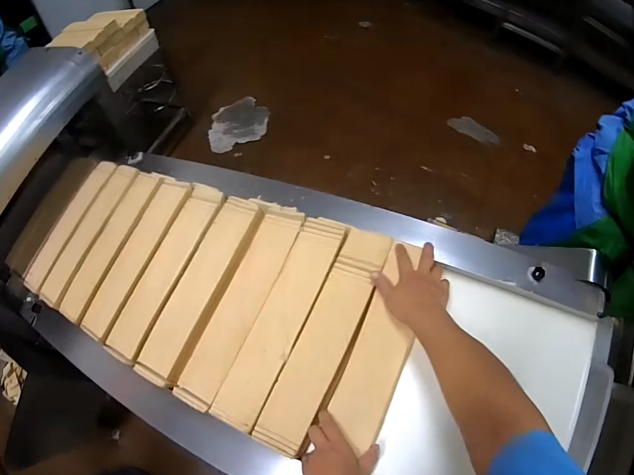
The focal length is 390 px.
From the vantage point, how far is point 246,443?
0.539 meters

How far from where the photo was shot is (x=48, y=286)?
2.398ft

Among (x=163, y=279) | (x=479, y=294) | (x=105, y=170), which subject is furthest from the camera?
(x=105, y=170)

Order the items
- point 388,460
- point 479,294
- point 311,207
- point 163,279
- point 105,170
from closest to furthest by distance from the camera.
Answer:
point 388,460 < point 479,294 < point 163,279 < point 311,207 < point 105,170

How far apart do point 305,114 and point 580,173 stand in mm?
1994

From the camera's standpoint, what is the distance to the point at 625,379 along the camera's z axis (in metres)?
1.258

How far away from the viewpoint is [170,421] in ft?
1.856

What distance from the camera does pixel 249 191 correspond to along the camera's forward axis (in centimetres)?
81.5

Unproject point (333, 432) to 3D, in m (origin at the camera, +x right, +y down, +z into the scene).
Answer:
(0.023, 0.274, 0.492)

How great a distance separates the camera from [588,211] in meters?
0.647

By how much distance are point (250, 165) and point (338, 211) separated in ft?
4.631

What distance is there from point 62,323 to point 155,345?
283 mm

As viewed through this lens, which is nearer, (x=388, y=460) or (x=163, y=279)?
(x=388, y=460)

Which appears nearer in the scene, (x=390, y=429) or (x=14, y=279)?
(x=390, y=429)

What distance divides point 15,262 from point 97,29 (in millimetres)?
1112

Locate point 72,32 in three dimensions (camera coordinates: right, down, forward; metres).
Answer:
(-1.102, -0.971, 1.314)

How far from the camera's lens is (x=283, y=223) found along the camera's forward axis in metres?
0.698

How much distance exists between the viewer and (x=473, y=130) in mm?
2143

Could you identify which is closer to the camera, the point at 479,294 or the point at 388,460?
the point at 388,460

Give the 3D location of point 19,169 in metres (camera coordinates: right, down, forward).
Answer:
(-0.687, -0.178, 0.686)

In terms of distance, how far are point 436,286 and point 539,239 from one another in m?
0.448

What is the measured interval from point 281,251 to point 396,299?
225 millimetres

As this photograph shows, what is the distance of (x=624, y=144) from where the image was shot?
0.543 metres
